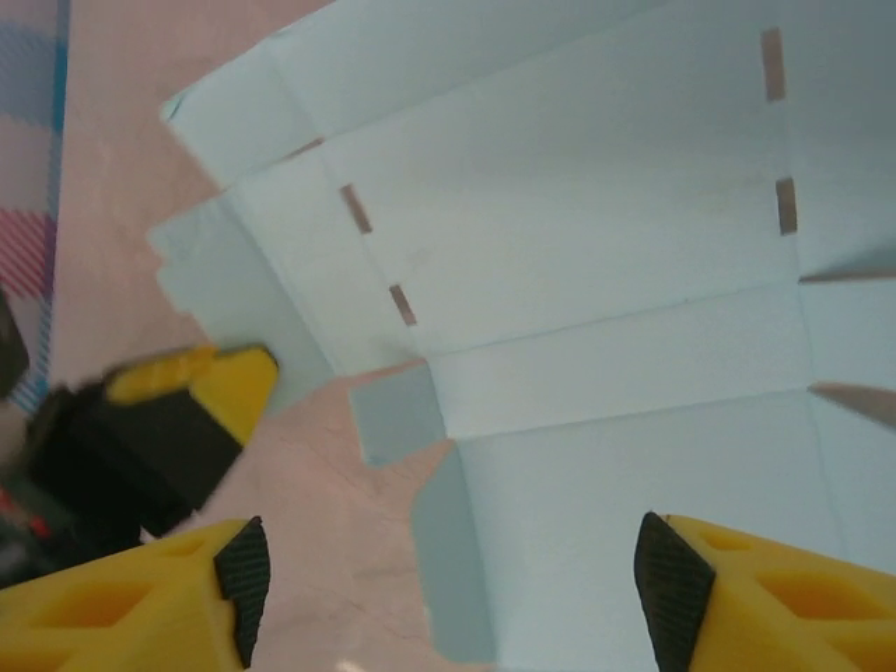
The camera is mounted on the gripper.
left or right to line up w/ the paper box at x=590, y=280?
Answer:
Right.
